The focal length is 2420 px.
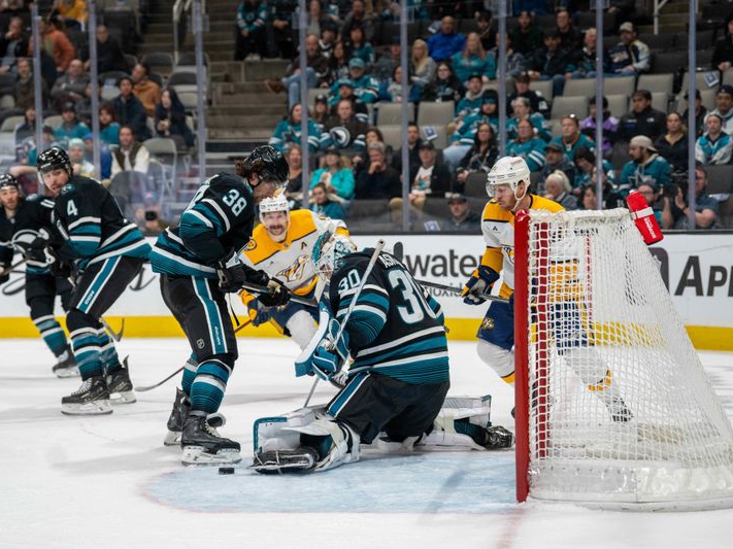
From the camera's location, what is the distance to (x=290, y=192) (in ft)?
59.8

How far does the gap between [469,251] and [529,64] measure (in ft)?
5.28

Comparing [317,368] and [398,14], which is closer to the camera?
[317,368]

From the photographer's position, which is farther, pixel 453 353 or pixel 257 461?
pixel 453 353

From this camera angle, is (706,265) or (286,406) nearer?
(286,406)

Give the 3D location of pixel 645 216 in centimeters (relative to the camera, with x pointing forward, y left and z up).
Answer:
(756, -87, 18)

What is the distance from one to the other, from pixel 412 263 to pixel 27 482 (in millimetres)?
9336

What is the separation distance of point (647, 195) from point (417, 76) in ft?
8.18

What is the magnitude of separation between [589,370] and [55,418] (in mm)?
4191

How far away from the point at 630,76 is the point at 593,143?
827 mm

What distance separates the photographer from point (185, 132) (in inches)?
739

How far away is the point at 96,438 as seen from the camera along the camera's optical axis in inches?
401

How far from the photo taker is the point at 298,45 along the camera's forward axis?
759 inches

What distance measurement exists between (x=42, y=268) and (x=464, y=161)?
4.32 m

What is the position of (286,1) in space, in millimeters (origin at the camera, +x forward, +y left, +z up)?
(19404, 645, 2191)

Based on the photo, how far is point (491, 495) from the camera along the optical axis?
25.0 ft

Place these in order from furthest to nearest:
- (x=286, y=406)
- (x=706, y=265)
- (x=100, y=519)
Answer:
(x=706, y=265), (x=286, y=406), (x=100, y=519)

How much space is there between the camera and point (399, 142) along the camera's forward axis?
17.8 meters

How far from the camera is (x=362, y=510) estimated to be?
23.9 ft

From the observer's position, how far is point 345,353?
8328 mm

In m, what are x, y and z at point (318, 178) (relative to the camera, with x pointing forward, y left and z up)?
(18.12, 0.36, 0.72)

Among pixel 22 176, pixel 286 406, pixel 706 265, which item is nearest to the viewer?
pixel 286 406

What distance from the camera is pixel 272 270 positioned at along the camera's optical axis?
465 inches
